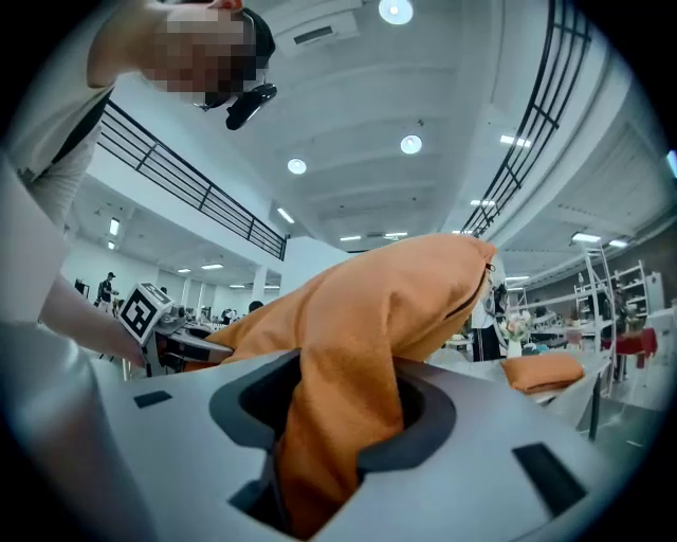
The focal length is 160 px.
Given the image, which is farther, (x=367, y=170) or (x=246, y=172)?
(x=367, y=170)

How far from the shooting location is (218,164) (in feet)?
10.427

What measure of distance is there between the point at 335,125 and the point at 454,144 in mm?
3451

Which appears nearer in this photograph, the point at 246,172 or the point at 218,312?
the point at 246,172

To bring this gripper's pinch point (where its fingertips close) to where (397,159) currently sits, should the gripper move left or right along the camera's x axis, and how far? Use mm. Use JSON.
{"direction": "right", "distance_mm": 2100}

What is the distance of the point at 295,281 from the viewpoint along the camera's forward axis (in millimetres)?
4796

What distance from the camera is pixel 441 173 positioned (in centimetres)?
452.3

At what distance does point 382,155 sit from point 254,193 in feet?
14.322

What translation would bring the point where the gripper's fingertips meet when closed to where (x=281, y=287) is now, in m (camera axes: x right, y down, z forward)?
(-1.707, 0.406, 4.835)

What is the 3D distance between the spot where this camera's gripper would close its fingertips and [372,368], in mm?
70

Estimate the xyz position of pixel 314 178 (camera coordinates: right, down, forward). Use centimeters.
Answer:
(-81.2, -367.2, 564.2)

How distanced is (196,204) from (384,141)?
540.5 centimetres

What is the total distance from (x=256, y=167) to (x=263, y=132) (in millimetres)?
1117

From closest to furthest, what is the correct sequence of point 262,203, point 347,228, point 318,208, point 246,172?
point 246,172
point 262,203
point 318,208
point 347,228

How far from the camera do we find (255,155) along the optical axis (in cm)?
405.4

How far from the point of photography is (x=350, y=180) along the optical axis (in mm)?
5688

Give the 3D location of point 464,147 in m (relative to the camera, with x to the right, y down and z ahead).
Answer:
(3.384, -3.286, 2.847)

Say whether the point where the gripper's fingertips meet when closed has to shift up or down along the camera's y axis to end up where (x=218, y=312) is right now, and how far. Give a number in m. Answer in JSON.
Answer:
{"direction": "down", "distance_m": 2.227}

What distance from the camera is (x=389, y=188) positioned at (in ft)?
19.346

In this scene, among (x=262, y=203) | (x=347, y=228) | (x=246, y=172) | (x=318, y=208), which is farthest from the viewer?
(x=347, y=228)

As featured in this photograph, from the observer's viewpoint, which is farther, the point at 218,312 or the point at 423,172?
the point at 218,312

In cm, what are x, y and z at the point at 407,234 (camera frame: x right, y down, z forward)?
(416.7, -223.1, 864.4)

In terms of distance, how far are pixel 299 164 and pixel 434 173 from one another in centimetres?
476.8

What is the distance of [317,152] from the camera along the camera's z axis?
4564 mm

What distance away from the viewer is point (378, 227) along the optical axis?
27.344 feet

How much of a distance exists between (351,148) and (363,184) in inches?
64.55

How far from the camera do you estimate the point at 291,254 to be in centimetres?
518.1
